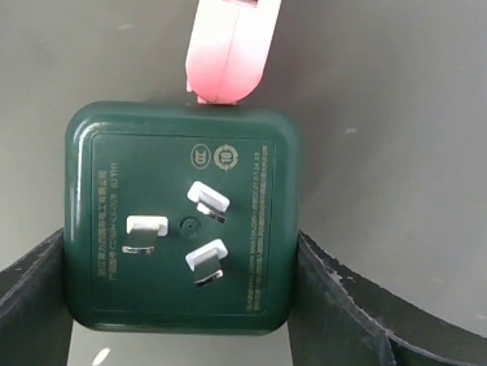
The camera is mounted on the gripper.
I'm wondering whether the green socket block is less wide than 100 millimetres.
yes
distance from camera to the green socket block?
approximately 119 millimetres
